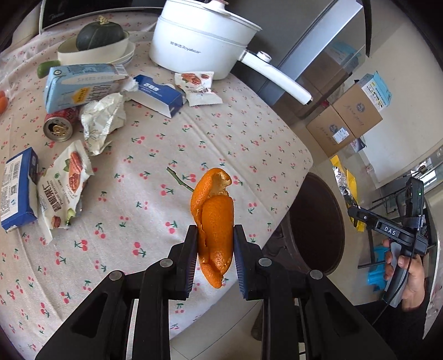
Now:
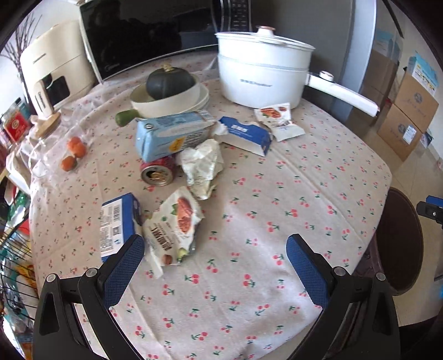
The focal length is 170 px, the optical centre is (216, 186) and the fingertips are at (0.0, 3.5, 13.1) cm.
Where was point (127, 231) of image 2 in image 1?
[21, 189]
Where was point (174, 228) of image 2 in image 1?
[65, 187]
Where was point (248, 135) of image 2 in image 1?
[158, 94]
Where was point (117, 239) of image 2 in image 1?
[13, 199]
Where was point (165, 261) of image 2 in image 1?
[54, 223]
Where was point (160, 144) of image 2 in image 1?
[64, 93]
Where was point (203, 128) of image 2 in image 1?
[112, 80]
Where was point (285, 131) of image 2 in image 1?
[201, 97]
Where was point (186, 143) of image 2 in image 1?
[92, 95]
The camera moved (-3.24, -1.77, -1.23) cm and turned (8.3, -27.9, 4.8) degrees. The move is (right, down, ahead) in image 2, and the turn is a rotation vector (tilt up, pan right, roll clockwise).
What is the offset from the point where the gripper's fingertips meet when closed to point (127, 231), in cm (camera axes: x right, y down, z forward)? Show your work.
In image 1: (21, 189)
Lens distortion: too large to triangulate
Depth: about 18.3 cm
Right of the camera: about -11.0 cm
Down from the camera: about 5.4 cm
From the fingertips = (right, down, depth) - fingertips = (-11.0, 5.4, 18.3) - (0.0, 3.5, 13.1) = (-11.0, 1.9, 5.2) cm
Between the fingers? no
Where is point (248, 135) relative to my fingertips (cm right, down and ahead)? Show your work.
In image 1: (158, 94)
Lens distortion: too large to triangulate
Depth: about 26.8 cm
Right of the camera: about 5.2 cm
Down from the camera: about -8.5 cm
From the fingertips = (right, down, depth) - fingertips = (5.2, -8.5, 26.8) - (0.0, 3.5, 13.1) = (5.2, -12.0, 13.7) cm
Between the fingers? no
